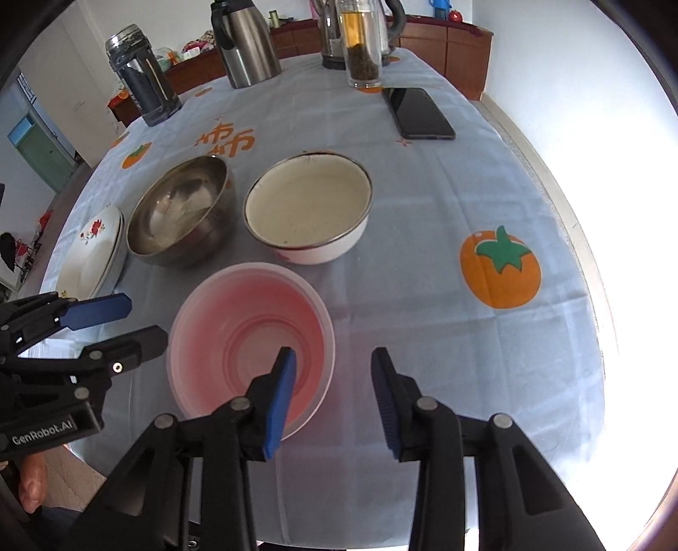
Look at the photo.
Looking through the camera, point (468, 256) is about 204 millimeters away.
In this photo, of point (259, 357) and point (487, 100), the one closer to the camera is point (259, 357).
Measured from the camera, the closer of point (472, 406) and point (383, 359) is point (383, 359).
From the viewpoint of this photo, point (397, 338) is 186 millimeters away.
